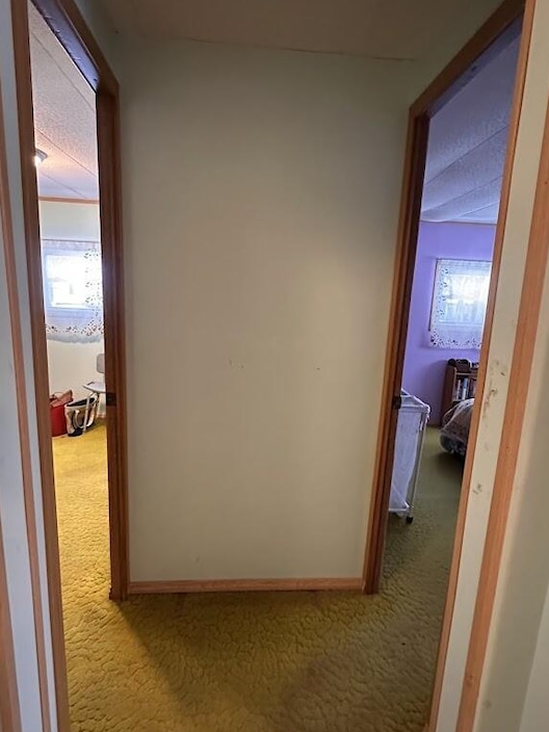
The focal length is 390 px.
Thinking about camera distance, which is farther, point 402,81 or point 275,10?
point 402,81

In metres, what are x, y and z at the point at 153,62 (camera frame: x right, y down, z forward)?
(-0.46, -1.16, 1.51)

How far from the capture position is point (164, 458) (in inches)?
70.7

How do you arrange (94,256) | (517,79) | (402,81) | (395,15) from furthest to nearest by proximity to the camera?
1. (94,256)
2. (402,81)
3. (395,15)
4. (517,79)

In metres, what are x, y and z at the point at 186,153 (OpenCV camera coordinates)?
(-0.35, -0.85, 1.58)

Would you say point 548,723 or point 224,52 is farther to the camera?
point 224,52

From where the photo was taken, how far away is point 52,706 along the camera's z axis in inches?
42.8

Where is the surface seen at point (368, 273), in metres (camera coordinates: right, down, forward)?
(0.41, -0.40, 1.73)

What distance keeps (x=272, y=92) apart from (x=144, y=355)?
1190 millimetres

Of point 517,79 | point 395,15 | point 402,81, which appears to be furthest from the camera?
point 402,81

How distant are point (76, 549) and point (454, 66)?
2757 mm

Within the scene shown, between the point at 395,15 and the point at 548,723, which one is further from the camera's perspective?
the point at 395,15

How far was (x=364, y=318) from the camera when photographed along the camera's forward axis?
177cm

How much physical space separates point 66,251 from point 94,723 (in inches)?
154

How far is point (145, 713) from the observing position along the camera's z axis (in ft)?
4.42

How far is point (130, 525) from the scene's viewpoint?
183 centimetres

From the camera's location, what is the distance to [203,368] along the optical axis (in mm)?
1744

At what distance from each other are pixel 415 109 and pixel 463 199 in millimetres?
2214

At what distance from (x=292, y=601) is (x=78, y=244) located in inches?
150

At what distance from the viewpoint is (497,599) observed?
33.0 inches

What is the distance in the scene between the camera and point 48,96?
188cm

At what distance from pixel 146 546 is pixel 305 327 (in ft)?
4.20

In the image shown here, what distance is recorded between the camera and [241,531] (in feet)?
6.24
